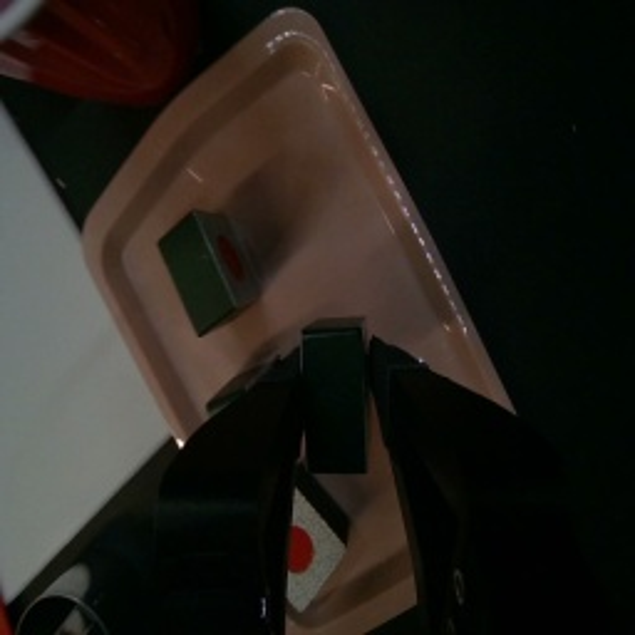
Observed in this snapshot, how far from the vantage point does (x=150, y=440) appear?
21.2cm

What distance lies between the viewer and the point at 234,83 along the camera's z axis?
185 mm

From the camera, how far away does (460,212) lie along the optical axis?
18.8 centimetres

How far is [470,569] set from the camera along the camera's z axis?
0.071 metres

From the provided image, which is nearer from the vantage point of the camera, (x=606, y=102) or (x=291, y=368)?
(x=291, y=368)

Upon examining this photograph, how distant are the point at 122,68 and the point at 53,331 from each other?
4.87 inches

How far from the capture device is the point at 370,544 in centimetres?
20.5

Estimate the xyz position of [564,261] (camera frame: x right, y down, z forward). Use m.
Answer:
(0.118, -0.021, 0.185)

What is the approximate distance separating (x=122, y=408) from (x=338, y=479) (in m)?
0.121

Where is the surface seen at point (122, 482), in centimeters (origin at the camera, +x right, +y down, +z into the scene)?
(-11.0, 6.9, 21.6)

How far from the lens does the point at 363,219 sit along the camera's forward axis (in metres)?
0.191

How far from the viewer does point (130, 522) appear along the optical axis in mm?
218

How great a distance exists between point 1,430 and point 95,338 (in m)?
0.072

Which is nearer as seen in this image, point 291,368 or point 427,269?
point 291,368

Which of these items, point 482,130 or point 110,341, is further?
point 110,341

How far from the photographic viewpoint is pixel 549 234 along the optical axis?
0.606ft

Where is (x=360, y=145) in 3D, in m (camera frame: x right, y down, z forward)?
(0.020, -0.062, 0.185)

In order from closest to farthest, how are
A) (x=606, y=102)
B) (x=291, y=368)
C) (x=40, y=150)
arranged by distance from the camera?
(x=291, y=368), (x=606, y=102), (x=40, y=150)

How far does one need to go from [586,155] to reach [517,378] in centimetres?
8.5

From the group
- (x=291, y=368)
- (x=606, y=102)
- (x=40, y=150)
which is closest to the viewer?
(x=291, y=368)

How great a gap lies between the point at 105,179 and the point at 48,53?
9.5cm

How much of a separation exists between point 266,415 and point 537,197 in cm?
15.9

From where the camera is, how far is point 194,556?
0.070m
